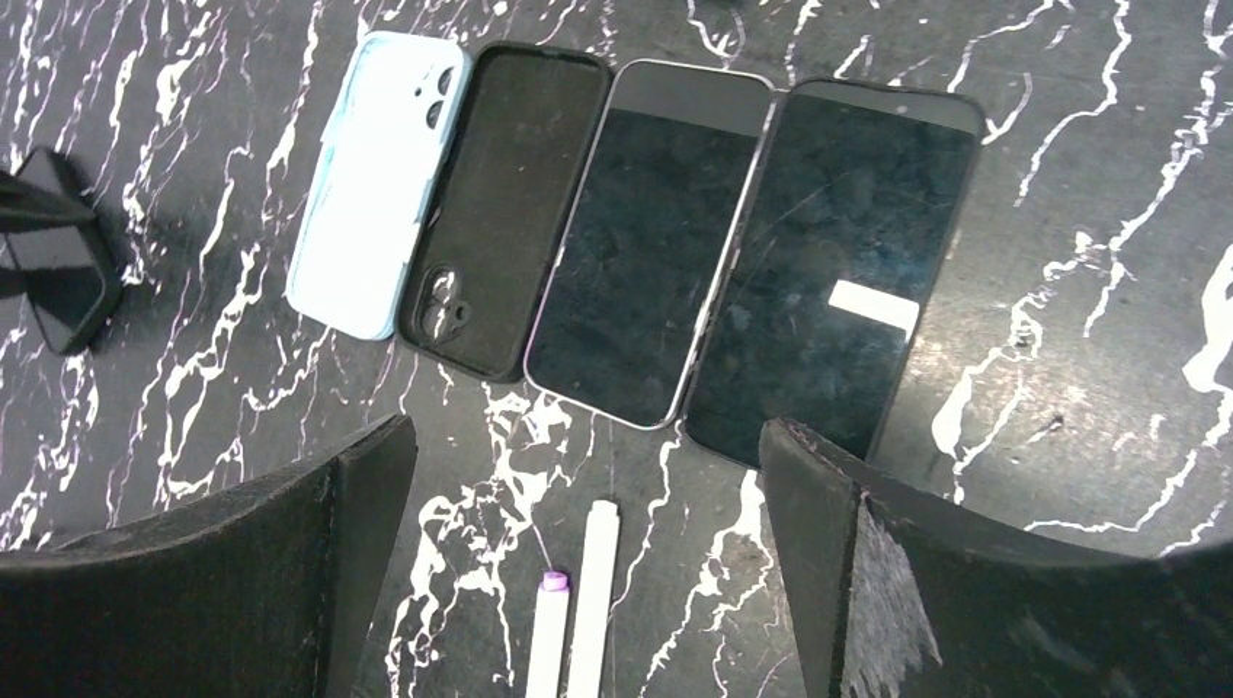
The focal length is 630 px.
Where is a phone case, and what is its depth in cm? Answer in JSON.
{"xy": [537, 93], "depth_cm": 28.9}
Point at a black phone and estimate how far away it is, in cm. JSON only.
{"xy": [871, 156], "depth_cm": 22.7}
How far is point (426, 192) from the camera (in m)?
0.30
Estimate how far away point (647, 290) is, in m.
0.26
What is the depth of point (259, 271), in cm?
36.2
